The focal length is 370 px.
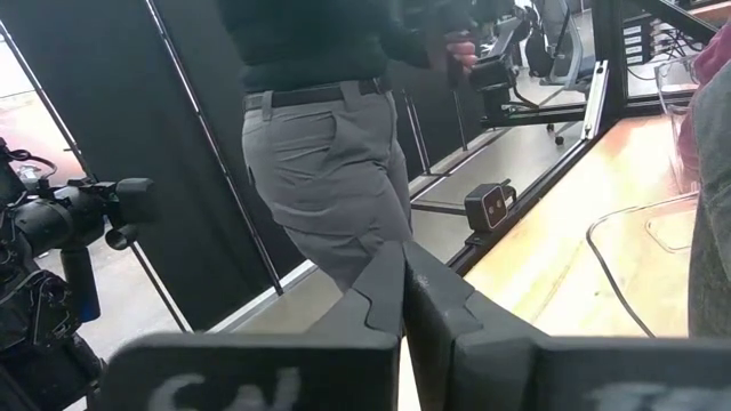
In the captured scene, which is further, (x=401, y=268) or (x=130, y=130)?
(x=130, y=130)

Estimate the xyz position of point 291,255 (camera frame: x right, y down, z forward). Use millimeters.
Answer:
(-531, 342, 2663)

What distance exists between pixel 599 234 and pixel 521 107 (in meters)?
0.588

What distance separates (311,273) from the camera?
9.048 feet

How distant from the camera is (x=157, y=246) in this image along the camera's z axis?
1.936 m

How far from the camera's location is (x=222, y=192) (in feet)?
7.093

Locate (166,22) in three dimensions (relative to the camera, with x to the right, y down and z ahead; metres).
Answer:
(-1.035, -0.960, 1.906)

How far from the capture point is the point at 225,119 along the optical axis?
7.044 feet

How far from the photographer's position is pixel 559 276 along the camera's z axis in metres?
0.365

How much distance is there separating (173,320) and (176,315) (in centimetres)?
12.0

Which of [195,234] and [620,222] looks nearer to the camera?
[620,222]

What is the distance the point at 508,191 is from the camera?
49.6cm

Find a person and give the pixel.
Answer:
[326, 137]

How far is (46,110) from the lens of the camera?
162.3 centimetres

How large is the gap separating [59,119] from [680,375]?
2154 mm

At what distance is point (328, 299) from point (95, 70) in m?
1.699

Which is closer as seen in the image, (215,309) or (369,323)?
(369,323)

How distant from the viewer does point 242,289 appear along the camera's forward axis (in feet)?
7.538
